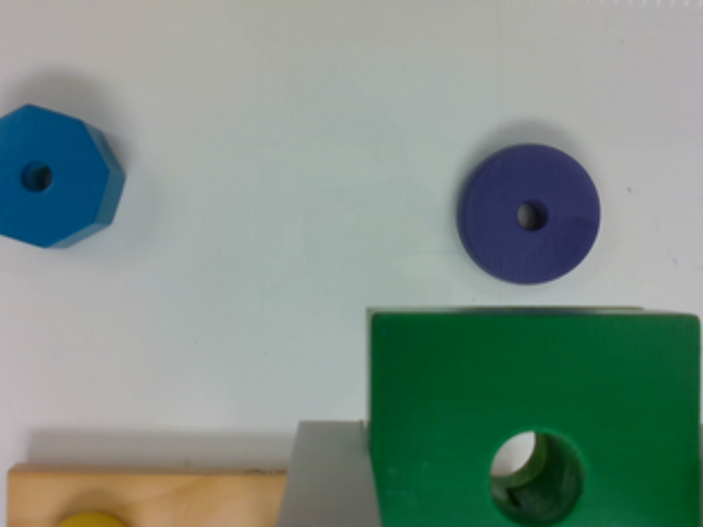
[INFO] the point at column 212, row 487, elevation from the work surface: 2.0 cm
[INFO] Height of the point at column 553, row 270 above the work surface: 1.5 cm
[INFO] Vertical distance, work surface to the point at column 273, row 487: 2.0 cm
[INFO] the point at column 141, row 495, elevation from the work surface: 2.0 cm
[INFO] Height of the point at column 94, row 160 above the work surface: 2.4 cm
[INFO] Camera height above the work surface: 38.5 cm
